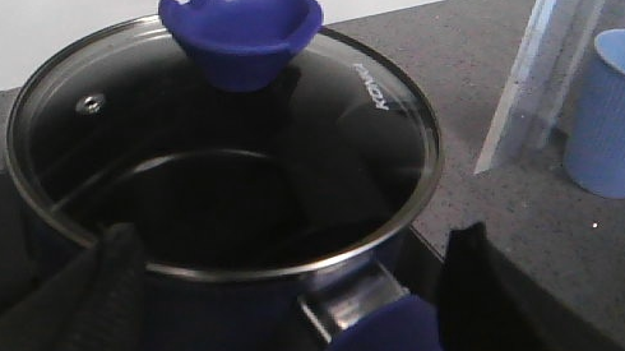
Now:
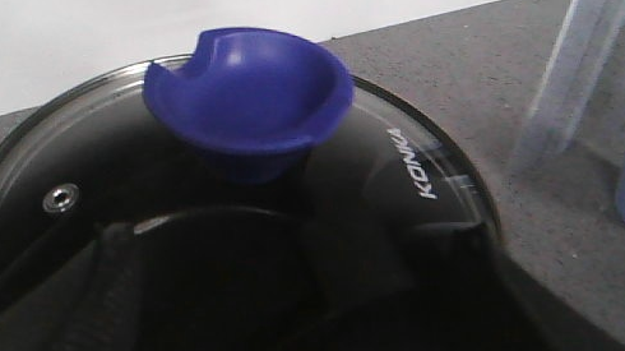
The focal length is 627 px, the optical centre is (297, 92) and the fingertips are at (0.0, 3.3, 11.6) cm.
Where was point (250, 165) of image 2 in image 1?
[243, 66]
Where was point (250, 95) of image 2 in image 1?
[243, 24]
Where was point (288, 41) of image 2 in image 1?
out of view
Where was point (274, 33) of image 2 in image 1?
out of view
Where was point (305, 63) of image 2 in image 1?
[286, 0]
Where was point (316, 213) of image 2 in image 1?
[294, 121]
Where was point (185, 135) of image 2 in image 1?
[191, 40]
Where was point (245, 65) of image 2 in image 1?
[238, 1]
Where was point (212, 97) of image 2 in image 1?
[212, 21]
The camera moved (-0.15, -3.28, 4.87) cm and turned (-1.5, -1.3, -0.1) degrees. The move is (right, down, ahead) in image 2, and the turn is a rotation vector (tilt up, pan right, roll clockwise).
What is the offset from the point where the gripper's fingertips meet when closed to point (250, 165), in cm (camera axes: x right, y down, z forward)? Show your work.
In image 1: (243, 66)
Lens distortion: small
Corrected for the turn = (243, 66) rotated by (1.5, 1.3, 0.1) degrees = (257, 50)
Parallax in y = 50 − 165 = -115 px
Pixels from centre = 50 − 92 = -42 px
Depth = (focal length × move down − pixels from centre × move ahead) ÷ parallax = (627 × (-3.28) − (-42) × 4.87) ÷ (-115) = (-2056.56 − (-204.54)) ÷ (-115) = -1852.02 ÷ (-115) = 16.1 cm
Right of the camera = (x − centre x) × depth ÷ focal length = (250 − 297) × 16.1 ÷ 627 = -1.2 cm
Down from the camera = (y − centre y) × depth ÷ focal length = (165 − 92) × 16.1 ÷ 627 = 1.9 cm
Offset = (right, down, depth) − fingertips = (-1.2, 1.9, 16.1) − (0.0, 3.3, 11.6) = (-1.2, -1.4, 4.5) cm
Between the fingers? no
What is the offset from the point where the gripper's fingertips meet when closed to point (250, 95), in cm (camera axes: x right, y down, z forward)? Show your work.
In image 1: (243, 24)
Lens distortion: small
Corrected for the turn = (243, 24) rotated by (1.5, 1.3, 0.1) degrees = (257, 7)
Parallax in y = 7 − 95 = -88 px
Pixels from centre = 7 − 92 = -85 px
Depth = (focal length × move down − pixels from centre × move ahead) ÷ parallax = (627 × (-3.28) − (-85) × 4.87) ÷ (-88) = (-2056.56 − (-413.95)) ÷ (-88) = -1642.61 ÷ (-88) = 18.7 cm
Right of the camera = (x − centre x) × depth ÷ focal length = (250 − 297) × 18.7 ÷ 627 = -1.4 cm
Down from the camera = (y − centre y) × depth ÷ focal length = (95 − 92) × 18.7 ÷ 627 = 0.1 cm
Offset = (right, down, depth) − fingertips = (-1.4, 0.1, 18.7) − (0.0, 3.3, 11.6) = (-1.4, -3.2, 7.1) cm
Between the fingers? no
